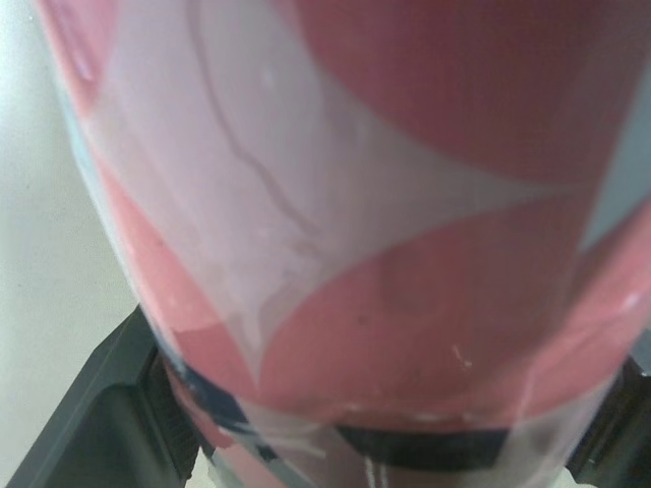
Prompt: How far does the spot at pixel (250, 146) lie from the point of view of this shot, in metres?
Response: Roughly 0.078 m.

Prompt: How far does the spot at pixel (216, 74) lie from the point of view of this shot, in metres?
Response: Roughly 0.076 m.

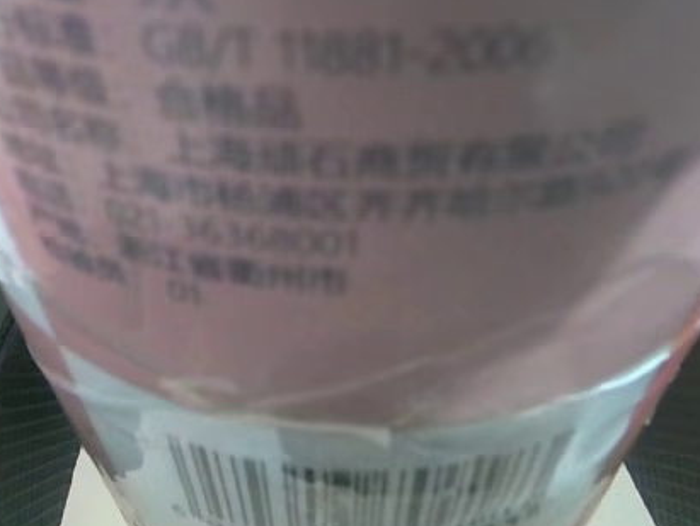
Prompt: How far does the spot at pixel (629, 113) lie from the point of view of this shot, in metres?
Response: Roughly 0.041 m.

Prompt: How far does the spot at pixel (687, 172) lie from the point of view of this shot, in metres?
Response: Roughly 0.046 m.

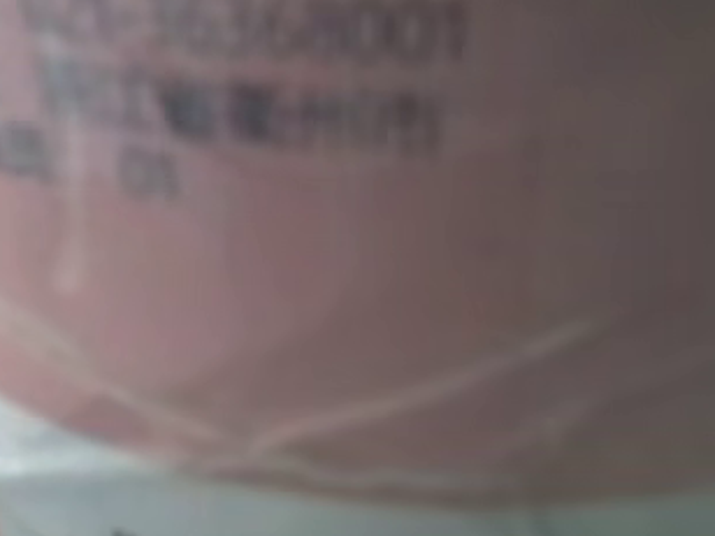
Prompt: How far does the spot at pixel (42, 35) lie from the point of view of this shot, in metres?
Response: Roughly 0.043 m.

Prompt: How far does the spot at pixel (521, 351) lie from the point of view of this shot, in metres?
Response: Roughly 0.046 m.

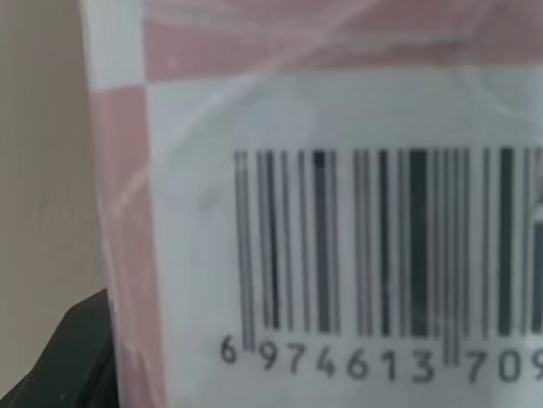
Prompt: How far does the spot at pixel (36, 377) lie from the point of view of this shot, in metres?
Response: Roughly 0.067 m.

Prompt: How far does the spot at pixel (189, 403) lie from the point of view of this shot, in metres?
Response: Roughly 0.054 m.

